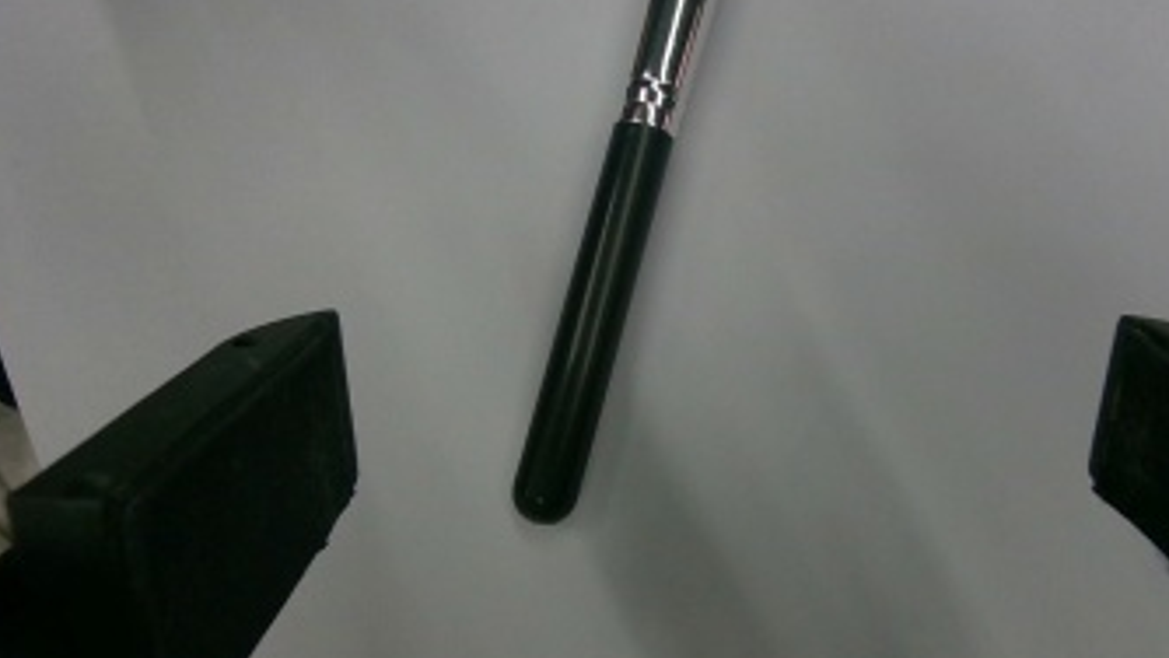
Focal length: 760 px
Quick one: is the handle under 0.9 in wide? (Y/N) -> Y
how big is the handle lengthwise -> around 2.9 in
At what distance from the camera does the makeup brush appear? -> around 5.2 in
